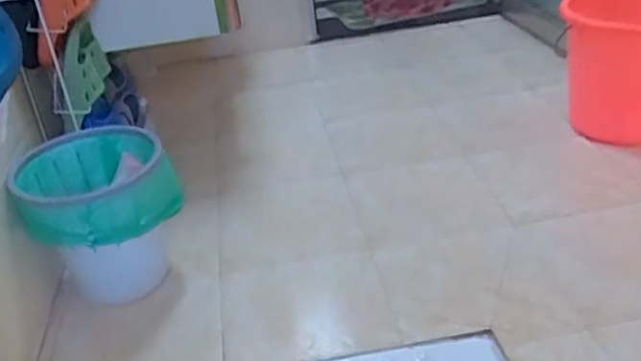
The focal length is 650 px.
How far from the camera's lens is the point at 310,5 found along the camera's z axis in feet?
6.982

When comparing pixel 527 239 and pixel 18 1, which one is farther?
pixel 527 239

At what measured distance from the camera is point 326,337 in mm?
1115

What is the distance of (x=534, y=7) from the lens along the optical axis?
8.148ft

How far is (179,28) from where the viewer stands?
1.573 metres

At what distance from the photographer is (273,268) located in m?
1.292

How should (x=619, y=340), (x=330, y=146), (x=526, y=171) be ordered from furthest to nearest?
(x=330, y=146) → (x=526, y=171) → (x=619, y=340)

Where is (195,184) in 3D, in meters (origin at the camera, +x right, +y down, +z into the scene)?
(-0.294, 0.010, 1.531)

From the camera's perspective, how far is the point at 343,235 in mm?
1341

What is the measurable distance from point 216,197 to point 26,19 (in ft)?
1.780

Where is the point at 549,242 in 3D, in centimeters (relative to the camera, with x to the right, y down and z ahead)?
(43.7, 11.8, 125.5)

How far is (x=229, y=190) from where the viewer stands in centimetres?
148.2

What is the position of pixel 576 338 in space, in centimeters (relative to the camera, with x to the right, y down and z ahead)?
(41.9, 25.8, 107.8)

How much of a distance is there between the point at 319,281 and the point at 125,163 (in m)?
0.430

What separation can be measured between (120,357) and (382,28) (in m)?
1.652

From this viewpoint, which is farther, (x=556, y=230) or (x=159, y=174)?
(x=556, y=230)

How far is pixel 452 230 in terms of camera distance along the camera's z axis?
1326 millimetres

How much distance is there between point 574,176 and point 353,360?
0.700 metres

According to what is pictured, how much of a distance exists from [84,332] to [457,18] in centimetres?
187.1

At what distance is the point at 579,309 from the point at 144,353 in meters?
0.737

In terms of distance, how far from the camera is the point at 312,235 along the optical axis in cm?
135.4

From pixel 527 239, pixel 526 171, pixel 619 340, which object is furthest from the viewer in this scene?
pixel 526 171

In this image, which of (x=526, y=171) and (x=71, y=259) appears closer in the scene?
(x=71, y=259)
